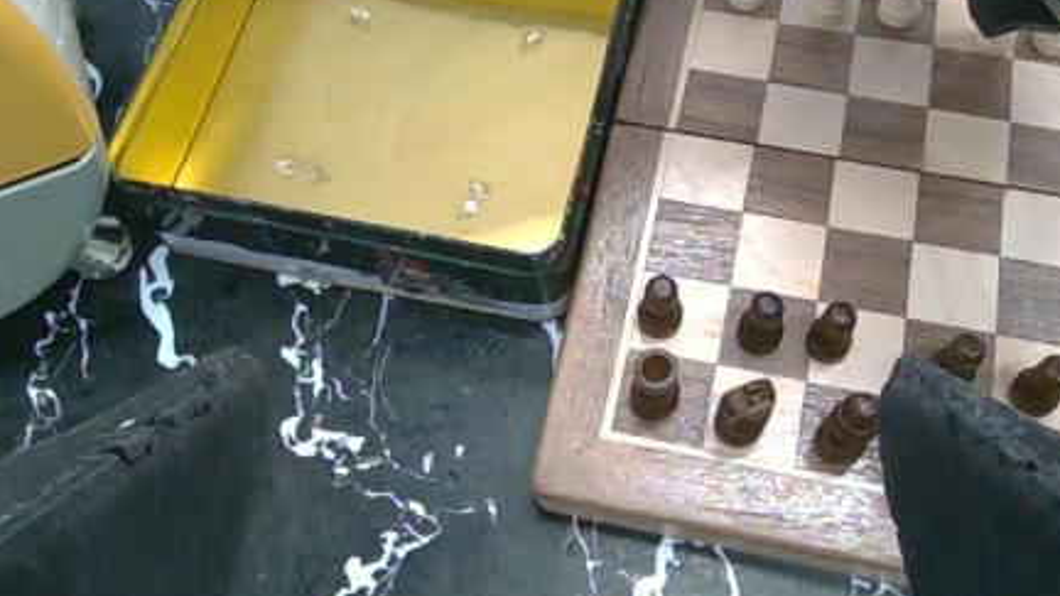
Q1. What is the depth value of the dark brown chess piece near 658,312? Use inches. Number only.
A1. 14.0

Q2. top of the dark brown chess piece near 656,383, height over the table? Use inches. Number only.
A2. 2.1

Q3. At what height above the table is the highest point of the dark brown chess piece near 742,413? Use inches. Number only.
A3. 2.4

